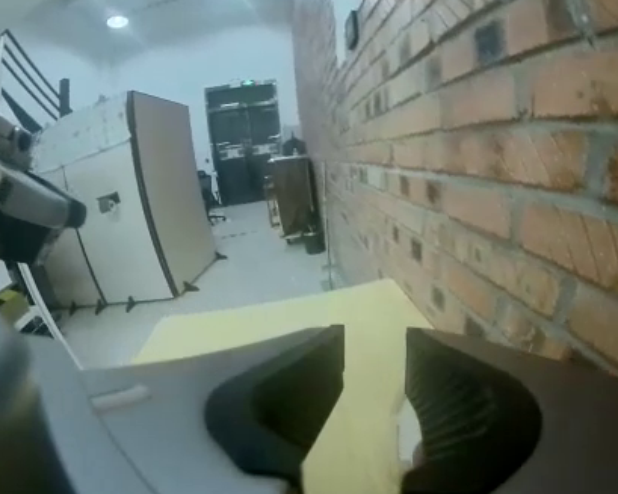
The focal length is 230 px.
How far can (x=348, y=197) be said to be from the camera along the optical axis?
3.162 feet

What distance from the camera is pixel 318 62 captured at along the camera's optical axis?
1.14 m

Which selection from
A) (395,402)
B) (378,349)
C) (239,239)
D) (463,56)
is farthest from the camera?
(239,239)

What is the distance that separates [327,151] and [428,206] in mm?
1145

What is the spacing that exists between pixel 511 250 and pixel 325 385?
218 millimetres

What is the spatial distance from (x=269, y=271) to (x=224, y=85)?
4.95 m

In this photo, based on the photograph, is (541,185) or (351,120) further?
(351,120)

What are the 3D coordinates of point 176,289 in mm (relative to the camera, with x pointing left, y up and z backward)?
(1263, -410, -2153)

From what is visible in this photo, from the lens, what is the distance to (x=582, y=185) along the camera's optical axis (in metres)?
0.08

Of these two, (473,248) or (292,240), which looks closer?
(473,248)

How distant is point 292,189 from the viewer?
2677mm

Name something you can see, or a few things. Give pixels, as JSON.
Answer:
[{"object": "holder", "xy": [407, 431]}]

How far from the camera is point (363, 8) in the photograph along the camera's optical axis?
37.5cm

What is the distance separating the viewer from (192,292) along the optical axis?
228.9 centimetres

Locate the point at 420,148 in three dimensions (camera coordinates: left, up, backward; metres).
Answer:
(-0.173, 0.157, -0.310)

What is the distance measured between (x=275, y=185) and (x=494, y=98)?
2585 mm

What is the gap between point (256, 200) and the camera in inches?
234.55

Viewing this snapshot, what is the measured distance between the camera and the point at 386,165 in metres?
0.47
